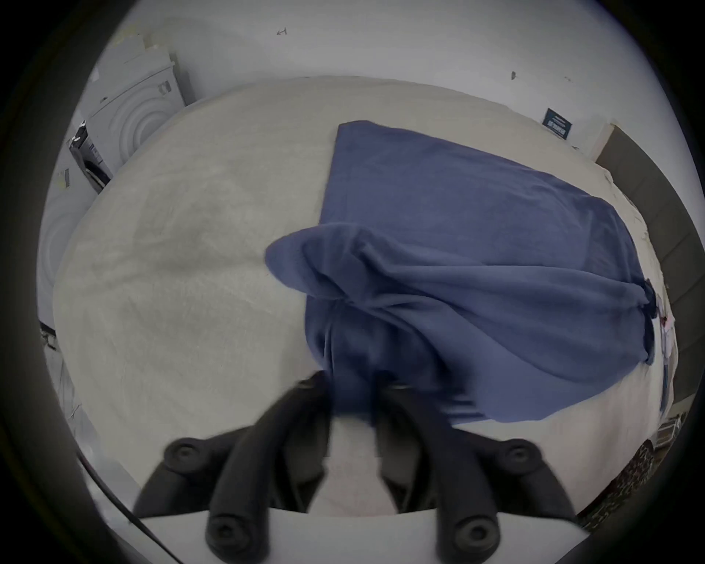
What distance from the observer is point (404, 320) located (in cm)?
12.4

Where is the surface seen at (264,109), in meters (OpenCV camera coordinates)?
(-0.186, -0.362, 0.308)

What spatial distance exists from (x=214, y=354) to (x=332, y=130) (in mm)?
286

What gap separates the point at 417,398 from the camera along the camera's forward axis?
7.6 centimetres

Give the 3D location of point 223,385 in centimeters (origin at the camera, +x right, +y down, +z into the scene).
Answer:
(-8.2, 6.5, 10.5)

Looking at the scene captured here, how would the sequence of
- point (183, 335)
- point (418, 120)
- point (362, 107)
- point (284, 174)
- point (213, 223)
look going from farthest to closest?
1. point (362, 107)
2. point (418, 120)
3. point (284, 174)
4. point (213, 223)
5. point (183, 335)

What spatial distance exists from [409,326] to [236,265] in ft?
0.43

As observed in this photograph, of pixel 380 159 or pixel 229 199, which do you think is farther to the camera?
pixel 380 159

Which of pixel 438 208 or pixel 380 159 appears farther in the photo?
pixel 380 159

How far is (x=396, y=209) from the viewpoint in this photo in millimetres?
163

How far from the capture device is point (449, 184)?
7.12 inches

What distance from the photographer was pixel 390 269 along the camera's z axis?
13.2 cm

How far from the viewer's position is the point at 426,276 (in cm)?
13.0

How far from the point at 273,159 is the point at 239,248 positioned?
0.13 metres

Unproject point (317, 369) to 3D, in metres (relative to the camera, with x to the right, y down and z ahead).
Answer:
(-0.021, 0.050, 0.112)

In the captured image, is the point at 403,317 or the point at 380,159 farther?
the point at 380,159

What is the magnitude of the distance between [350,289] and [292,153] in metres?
0.19

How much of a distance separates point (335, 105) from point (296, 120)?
90 millimetres

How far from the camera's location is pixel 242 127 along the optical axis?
0.871 feet

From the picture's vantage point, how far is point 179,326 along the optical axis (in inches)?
4.69

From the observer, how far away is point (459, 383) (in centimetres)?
11.4

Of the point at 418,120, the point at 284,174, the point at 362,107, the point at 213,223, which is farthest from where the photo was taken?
the point at 362,107

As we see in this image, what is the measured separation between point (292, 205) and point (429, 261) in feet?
0.40
